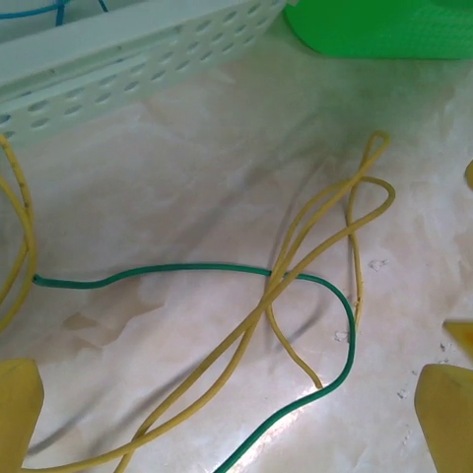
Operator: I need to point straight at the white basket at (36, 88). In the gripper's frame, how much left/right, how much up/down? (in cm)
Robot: It's 6.6cm left and 6.1cm up in the gripper's frame.
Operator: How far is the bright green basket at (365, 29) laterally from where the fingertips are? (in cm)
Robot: Should be 7.6cm right.
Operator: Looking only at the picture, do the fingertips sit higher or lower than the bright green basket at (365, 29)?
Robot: The fingertips are lower in the picture.
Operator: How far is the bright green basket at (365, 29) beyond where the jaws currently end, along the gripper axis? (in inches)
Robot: About 6.9in along the axis.
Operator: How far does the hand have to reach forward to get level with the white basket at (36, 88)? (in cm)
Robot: Roughly 7.1cm ahead of the tips.
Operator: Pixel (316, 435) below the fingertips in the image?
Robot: Yes.
